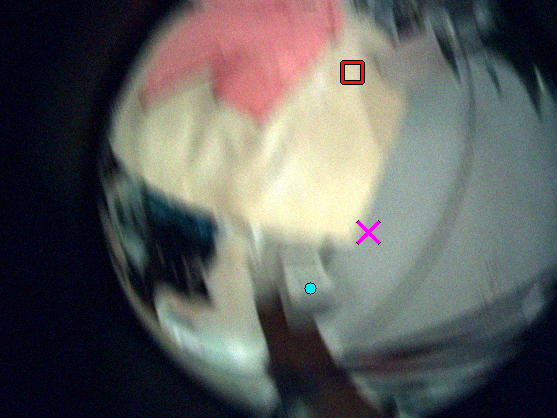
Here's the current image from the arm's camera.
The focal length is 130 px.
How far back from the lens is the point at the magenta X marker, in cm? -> 89.7
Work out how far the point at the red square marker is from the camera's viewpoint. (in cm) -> 28.8
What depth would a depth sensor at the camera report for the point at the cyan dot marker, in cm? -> 84.6
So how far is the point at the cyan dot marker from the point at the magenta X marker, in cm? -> 63.8
